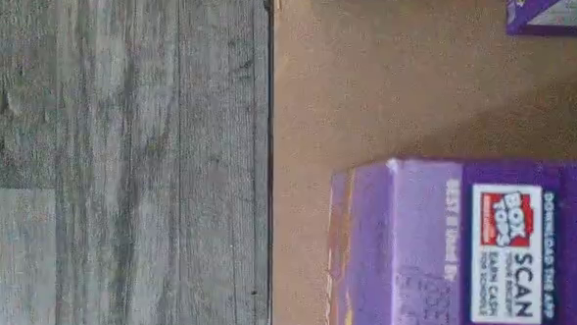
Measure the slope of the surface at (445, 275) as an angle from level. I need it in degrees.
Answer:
5
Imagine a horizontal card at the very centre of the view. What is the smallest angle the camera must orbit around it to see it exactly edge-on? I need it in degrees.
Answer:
87
